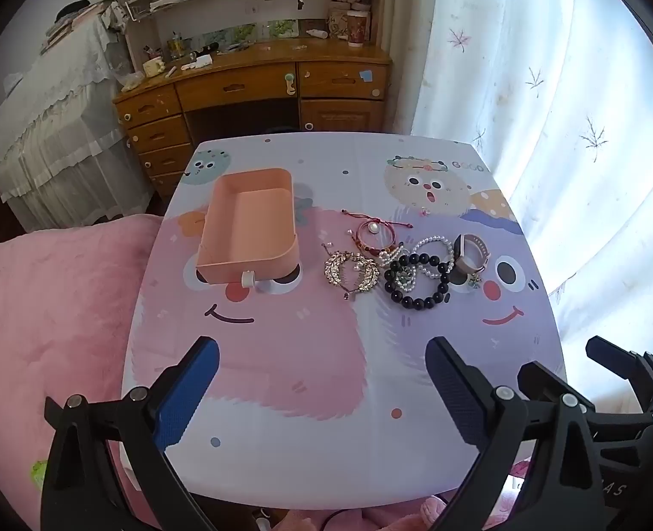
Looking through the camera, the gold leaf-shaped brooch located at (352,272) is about 35.7 centimeters away.
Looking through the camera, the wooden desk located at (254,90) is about 82.0 centimeters away.
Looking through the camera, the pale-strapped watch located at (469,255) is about 37.2 centimeters away.
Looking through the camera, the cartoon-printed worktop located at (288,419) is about 26.0 centimeters away.
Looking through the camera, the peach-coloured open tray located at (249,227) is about 39.3 centimeters away.
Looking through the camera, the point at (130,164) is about 103.7 centimeters away.
